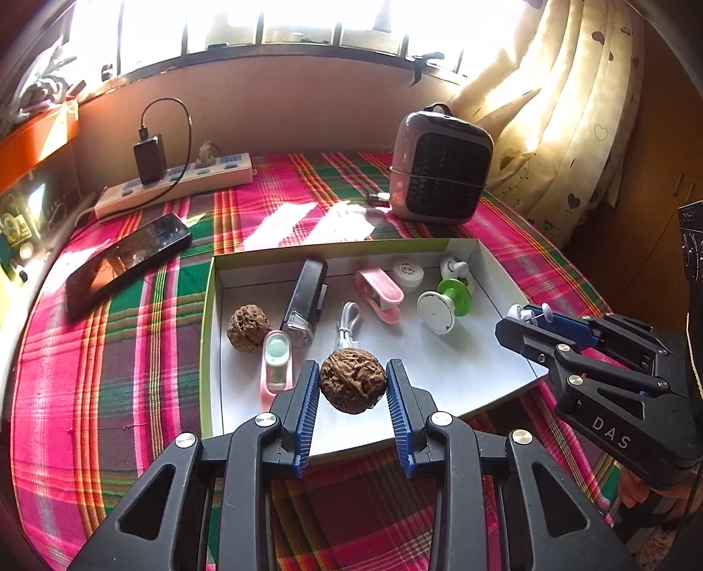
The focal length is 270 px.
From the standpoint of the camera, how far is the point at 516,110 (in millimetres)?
361

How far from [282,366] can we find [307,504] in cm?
7.9

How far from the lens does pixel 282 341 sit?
15.3 centimetres

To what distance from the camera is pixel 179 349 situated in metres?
0.16

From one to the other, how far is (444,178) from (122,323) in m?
0.34

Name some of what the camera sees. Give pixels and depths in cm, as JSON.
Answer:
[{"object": "pink clip", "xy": [379, 292], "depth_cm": 18.7}, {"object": "white shallow box", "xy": [466, 374], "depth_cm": 17.8}, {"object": "black lighter-like case", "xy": [305, 301], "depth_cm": 17.0}, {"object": "brown walnut", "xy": [353, 381], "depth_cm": 10.3}, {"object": "green-white spool", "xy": [443, 302], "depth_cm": 18.0}, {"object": "pink-green tube", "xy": [277, 366], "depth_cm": 14.2}]

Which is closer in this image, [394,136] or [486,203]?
[486,203]

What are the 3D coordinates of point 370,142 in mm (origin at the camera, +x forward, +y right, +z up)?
(481, 38, 315)

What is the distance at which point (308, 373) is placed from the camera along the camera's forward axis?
0.10 metres

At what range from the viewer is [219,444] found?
2.64 inches

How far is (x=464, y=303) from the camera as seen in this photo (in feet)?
0.64

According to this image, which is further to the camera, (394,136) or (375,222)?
(394,136)

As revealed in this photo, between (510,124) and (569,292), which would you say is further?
(510,124)

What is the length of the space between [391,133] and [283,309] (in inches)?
18.23

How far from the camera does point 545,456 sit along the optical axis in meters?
0.05

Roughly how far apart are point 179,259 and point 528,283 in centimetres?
37.2

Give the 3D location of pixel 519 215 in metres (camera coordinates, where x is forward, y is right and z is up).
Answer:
(0.405, 0.303, 0.151)

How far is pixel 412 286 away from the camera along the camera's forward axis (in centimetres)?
21.3
